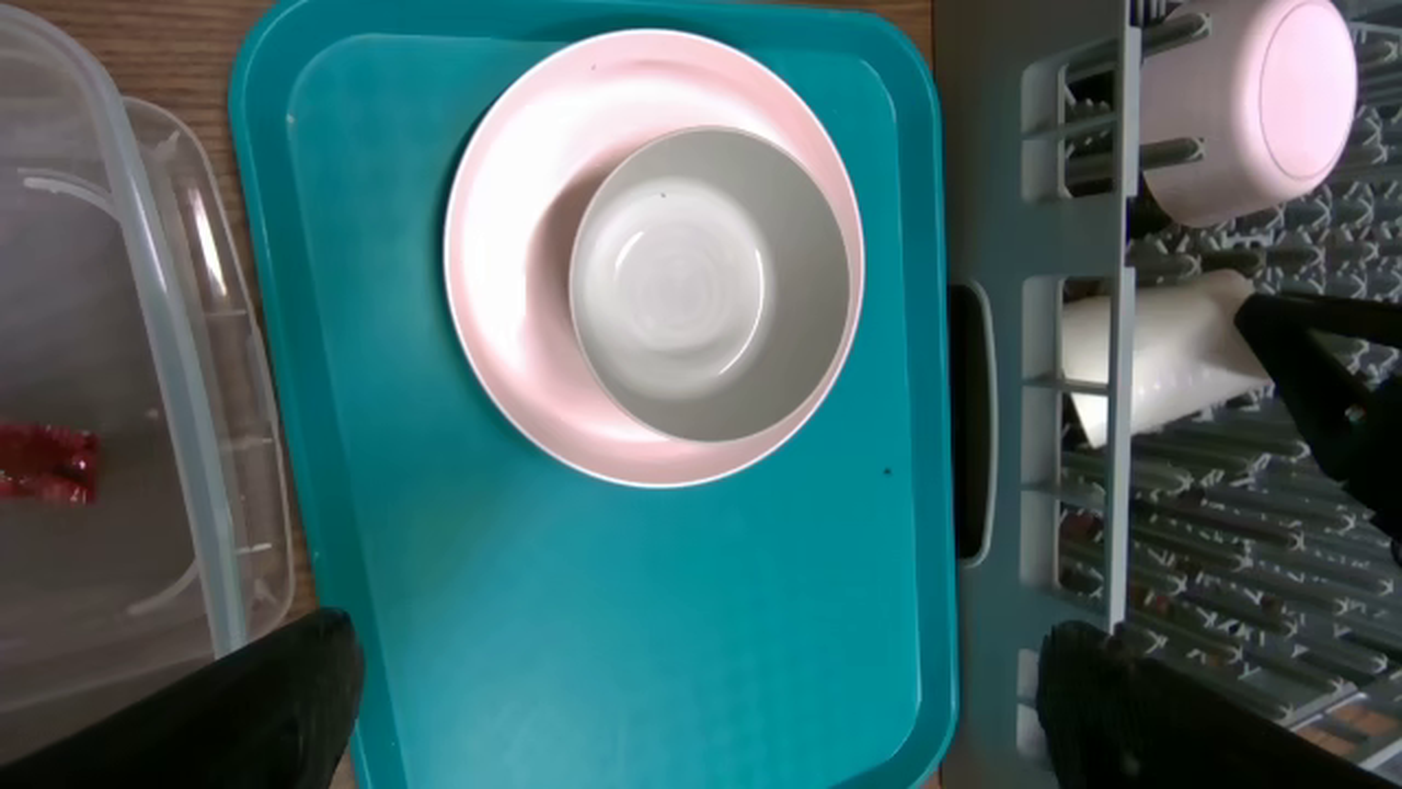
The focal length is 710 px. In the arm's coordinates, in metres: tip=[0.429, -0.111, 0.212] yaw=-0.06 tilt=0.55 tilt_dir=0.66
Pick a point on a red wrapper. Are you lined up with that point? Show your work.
Red wrapper: pixel (47, 452)
Spot straight below the gripper: (477, 426)
Offset right in the image ≈ -0.131 m
Offset up in the image ≈ 0.000 m
Image right, in the arm's axes = (cos(yaw), sin(yaw)) = (cos(-0.06), sin(-0.06)) = (0.998, -0.060)
Image up, in the arm's axes = (-sin(yaw), cos(yaw)) = (0.060, 0.998)
Move = offset right × image right + offset up × image up = -0.131 × (0.998, -0.060) + 0.000 × (0.060, 0.998) = (-0.131, 0.008) m
Goal = tip + move = (0.429, -0.111) + (-0.131, 0.008) = (0.298, -0.103) m
Distance to move = √((-0.131)² + 0.008²) = 0.131 m
Lined up (within 0.02 m)? 0.131 ≥ 0.02, so no
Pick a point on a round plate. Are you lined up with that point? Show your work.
Round plate: pixel (636, 86)
Spot straight below the gripper: (477, 426)
Offset right in the image ≈ 0.064 m
Offset up in the image ≈ 0.140 m
Image right, in the arm's axes = (cos(yaw), sin(yaw)) = (cos(-0.06), sin(-0.06)) = (0.998, -0.060)
Image up, in the arm's axes = (-sin(yaw), cos(yaw)) = (0.060, 0.998)
Move = offset right × image right + offset up × image up = 0.064 × (0.998, -0.060) + 0.140 × (0.060, 0.998) = (0.072, 0.136) m
Goal = tip + move = (0.429, -0.111) + (0.072, 0.136) = (0.501, 0.025) m
Distance to move = √(0.072² + 0.136²) = 0.154 m
Lined up (within 0.02 m)? 0.154 ≥ 0.02, so no
